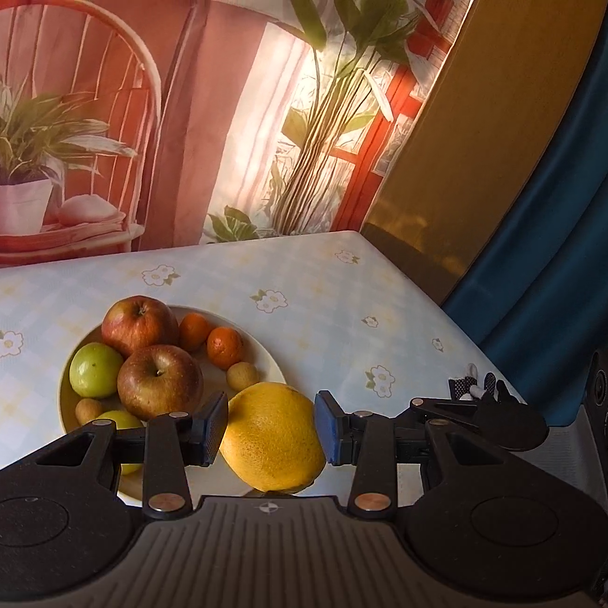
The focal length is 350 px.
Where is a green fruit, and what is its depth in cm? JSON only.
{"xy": [95, 364], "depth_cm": 24.3}
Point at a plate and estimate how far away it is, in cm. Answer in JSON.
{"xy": [218, 478], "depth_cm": 24.9}
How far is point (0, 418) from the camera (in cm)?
22.1
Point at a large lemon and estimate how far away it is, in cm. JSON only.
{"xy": [270, 446], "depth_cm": 14.7}
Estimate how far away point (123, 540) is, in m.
0.047
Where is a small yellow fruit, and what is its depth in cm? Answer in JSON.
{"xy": [241, 374], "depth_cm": 30.6}
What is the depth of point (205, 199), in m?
0.554
